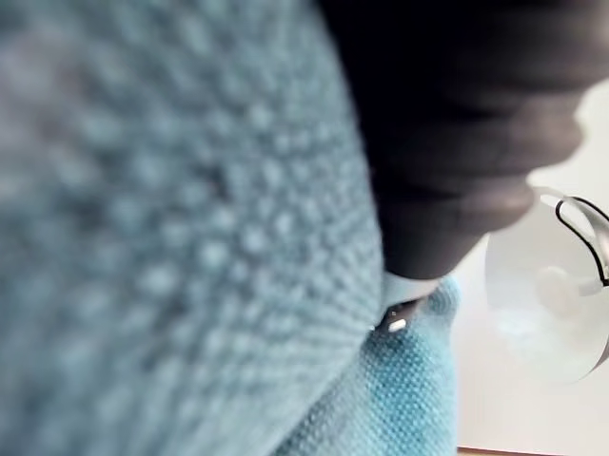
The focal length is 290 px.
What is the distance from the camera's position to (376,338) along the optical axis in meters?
0.10

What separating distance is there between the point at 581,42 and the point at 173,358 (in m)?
0.08

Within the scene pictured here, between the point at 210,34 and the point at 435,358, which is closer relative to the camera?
the point at 210,34

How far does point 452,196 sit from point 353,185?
2.2 centimetres

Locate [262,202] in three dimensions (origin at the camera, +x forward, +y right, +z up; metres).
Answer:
(0.046, -0.008, 0.006)

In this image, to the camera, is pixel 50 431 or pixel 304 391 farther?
pixel 304 391

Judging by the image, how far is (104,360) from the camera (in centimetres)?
3.4

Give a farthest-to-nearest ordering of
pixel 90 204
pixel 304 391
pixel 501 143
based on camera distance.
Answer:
1. pixel 304 391
2. pixel 501 143
3. pixel 90 204

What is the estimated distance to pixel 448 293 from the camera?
0.11 meters

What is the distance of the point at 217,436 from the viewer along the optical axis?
65mm

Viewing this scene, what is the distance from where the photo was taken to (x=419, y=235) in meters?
0.07

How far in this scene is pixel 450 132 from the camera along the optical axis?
6.4 cm

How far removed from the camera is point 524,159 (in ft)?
0.19

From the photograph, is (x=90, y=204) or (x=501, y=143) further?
(x=501, y=143)

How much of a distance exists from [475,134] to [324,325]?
5.0cm

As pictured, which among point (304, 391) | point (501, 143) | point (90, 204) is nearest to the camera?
point (90, 204)

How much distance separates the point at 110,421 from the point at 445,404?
3.74 inches

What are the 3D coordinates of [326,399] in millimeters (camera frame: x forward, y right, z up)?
(91, 5, -52)

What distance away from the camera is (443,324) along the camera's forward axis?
109mm

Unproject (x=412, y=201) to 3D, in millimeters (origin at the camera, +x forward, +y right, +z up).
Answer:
(64, 23, 8)

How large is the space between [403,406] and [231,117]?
0.315ft

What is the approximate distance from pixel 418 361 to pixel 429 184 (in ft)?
0.21

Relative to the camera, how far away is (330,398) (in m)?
0.09
